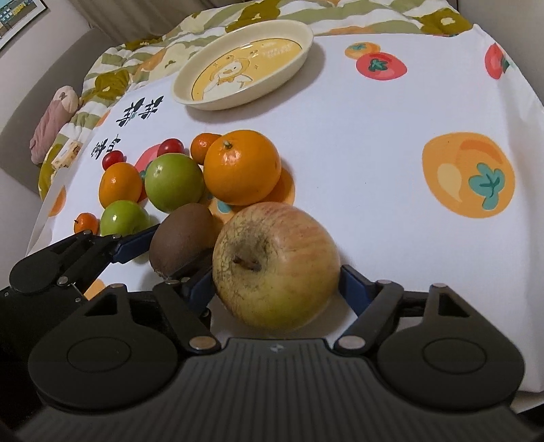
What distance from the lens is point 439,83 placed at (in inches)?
7.94

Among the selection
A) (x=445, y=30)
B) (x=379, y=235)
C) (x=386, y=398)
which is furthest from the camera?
(x=445, y=30)

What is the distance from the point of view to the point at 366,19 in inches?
21.74

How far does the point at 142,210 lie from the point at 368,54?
307mm

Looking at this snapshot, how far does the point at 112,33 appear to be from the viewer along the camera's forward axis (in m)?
1.146

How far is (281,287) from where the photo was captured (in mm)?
110

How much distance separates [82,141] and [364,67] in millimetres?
1110

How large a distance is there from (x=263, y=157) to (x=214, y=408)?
16.0cm

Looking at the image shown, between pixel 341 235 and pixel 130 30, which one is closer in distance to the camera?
pixel 341 235

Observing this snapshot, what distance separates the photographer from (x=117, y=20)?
106.0cm

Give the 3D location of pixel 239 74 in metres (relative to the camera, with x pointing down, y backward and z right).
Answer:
(-0.179, -0.300, -0.048)

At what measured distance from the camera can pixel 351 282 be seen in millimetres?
111

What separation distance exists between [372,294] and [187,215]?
0.460 feet

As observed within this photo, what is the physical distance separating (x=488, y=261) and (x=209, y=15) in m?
1.387

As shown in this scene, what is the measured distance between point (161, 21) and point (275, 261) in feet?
5.754

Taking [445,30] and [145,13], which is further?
[145,13]

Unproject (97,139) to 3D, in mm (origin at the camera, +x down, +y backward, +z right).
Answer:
(-141, -400, -355)

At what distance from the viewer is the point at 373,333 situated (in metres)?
0.060

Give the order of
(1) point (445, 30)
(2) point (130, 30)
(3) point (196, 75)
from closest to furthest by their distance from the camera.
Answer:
1. (3) point (196, 75)
2. (1) point (445, 30)
3. (2) point (130, 30)

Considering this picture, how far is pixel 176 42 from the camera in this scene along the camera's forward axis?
2.938 feet

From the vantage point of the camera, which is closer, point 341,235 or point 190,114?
point 341,235

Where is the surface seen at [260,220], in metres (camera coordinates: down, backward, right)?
(0.005, -0.115, -0.007)

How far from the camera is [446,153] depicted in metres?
0.170
